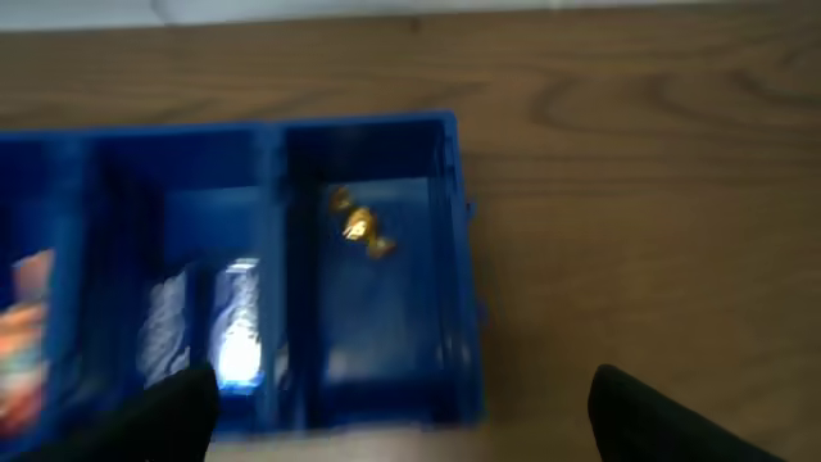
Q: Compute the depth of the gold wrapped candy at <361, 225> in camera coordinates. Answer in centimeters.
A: Approx. 27.6 cm
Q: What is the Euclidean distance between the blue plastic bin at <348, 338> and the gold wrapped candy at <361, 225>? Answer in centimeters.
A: Approx. 7.4 cm
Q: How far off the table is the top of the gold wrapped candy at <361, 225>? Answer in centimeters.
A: Approx. 1.7 cm
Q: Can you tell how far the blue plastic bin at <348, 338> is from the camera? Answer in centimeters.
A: Approx. 27.1 cm
